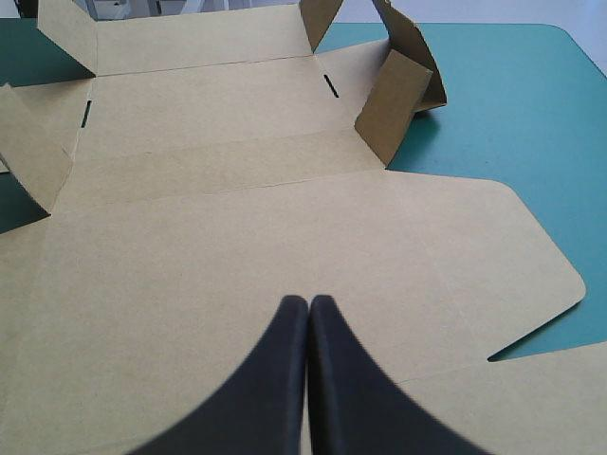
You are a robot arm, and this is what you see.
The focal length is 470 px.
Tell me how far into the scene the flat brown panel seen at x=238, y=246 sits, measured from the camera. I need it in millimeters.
About 360 mm

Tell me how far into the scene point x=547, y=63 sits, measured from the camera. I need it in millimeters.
About 597 mm

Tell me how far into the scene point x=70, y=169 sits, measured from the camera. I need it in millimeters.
About 439 mm

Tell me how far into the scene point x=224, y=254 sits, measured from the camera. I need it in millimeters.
About 354 mm

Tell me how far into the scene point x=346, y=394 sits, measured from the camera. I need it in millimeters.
About 76 mm

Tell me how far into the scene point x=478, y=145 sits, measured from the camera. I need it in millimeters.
About 464 mm

